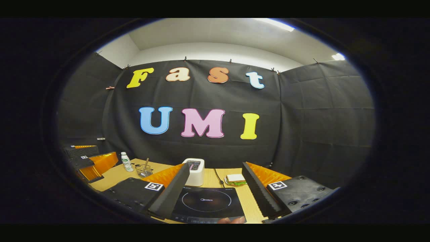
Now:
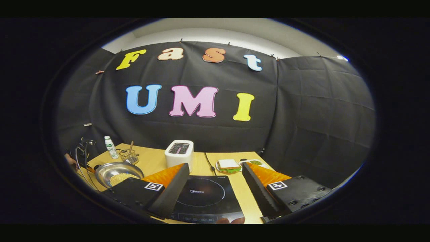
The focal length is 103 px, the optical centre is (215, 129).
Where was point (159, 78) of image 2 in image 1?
[169, 100]
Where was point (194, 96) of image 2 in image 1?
[203, 118]
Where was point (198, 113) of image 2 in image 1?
[207, 134]
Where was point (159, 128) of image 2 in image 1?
[172, 147]
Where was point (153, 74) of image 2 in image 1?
[163, 96]
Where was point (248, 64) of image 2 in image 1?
[251, 83]
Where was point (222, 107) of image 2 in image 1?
[229, 127]
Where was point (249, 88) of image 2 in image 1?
[253, 107]
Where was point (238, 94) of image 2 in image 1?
[244, 115]
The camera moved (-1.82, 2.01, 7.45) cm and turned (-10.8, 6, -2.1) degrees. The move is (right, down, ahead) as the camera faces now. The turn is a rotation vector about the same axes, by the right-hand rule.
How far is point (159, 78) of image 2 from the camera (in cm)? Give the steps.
Same point in image 1: (169, 100)
Lens distortion: too large to triangulate
Depth ≈ 66.7 cm
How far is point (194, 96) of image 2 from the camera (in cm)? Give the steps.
Same point in image 1: (203, 118)
Lens distortion: too large to triangulate
Depth ≈ 74.0 cm
